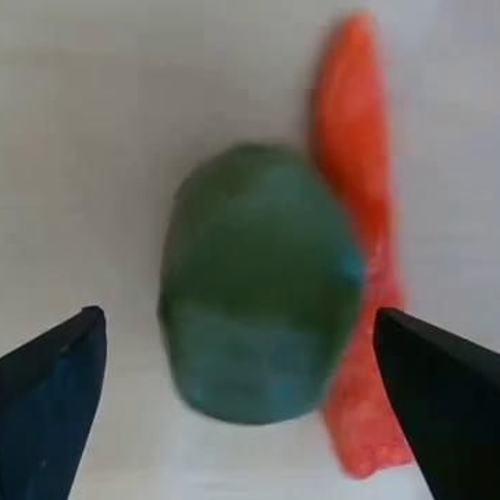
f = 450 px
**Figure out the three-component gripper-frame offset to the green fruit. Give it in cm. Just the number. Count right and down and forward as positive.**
[0.2, -2.0, -1.2]

